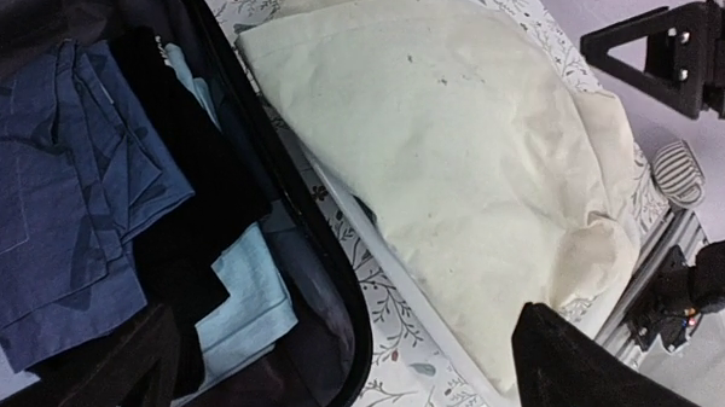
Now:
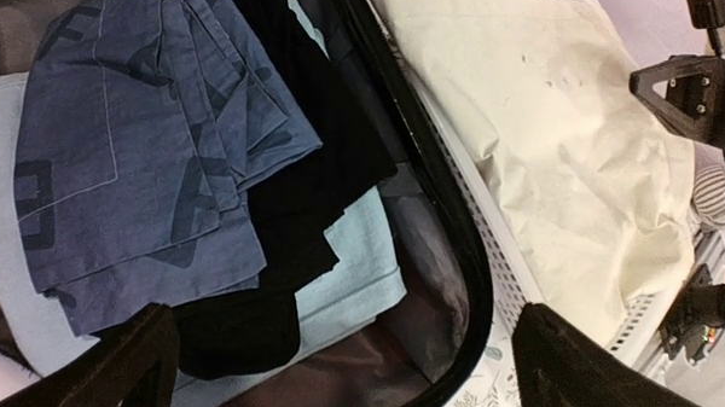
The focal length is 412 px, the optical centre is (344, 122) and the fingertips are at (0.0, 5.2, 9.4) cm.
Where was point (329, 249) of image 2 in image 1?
[220, 285]
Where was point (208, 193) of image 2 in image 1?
[96, 246]
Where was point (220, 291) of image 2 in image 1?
[113, 330]
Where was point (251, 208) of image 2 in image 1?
[135, 256]
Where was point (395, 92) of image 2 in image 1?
[259, 134]
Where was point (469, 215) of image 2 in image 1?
[339, 246]
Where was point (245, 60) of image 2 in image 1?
[126, 122]
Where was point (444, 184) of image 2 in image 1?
[312, 218]
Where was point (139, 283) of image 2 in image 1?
[51, 325]
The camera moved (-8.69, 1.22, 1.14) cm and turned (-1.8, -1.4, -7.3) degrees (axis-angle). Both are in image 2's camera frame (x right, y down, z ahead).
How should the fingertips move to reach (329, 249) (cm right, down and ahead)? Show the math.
Match in image 1: (220, 285)
Lens distortion: too large to triangulate
Depth by eye ≈ 25.5 cm
Right of the camera ≈ -1.0 cm
Down from the camera ≈ 8.1 cm
From the fingertips = (right, down, depth) - fingertips = (-1.0, 8.1, 25.5) - (0.0, 5.2, 9.4) = (-1.0, 2.9, 16.1) cm
Between the fingers? no
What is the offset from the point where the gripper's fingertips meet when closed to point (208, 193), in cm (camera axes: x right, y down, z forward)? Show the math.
Match in image 1: (96, 246)
Lens distortion: too large to triangulate
Depth by eye ≈ 22.1 cm
Right of the camera ≈ -7.6 cm
Down from the camera ≈ 4.0 cm
From the fingertips = (right, down, depth) - fingertips = (-7.6, 4.0, 22.1) - (0.0, 5.2, 9.4) = (-7.6, -1.2, 12.7) cm
Between the fingers? no
